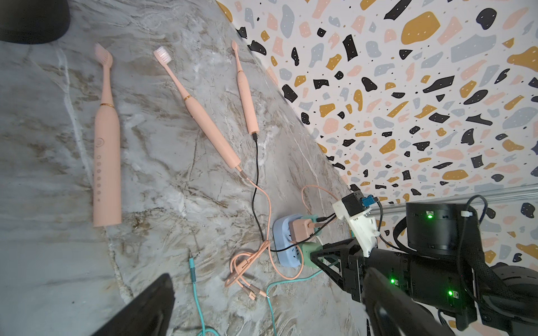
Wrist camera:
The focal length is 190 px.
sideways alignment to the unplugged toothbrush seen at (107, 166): 178 mm to the left
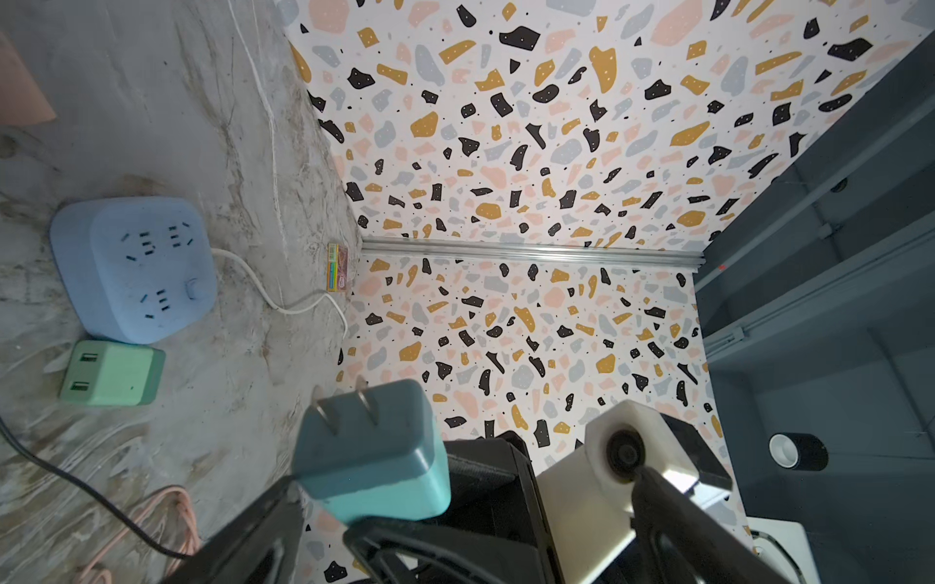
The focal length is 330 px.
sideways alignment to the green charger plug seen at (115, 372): 238 mm to the left
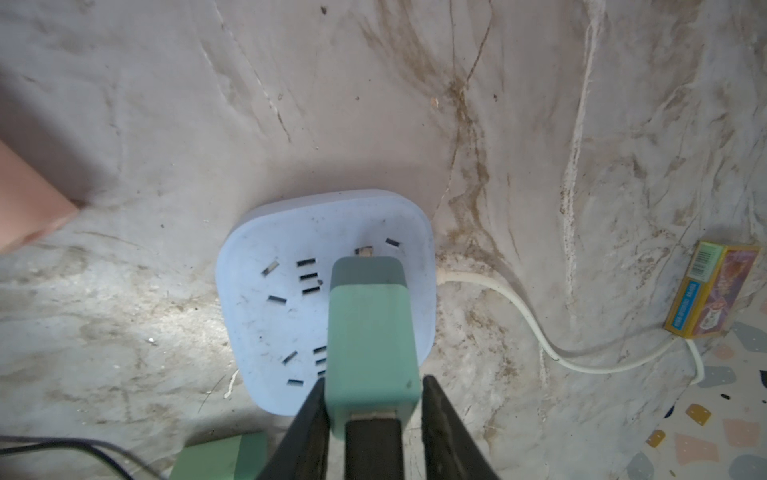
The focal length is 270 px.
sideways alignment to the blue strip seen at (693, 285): 296 mm to the right
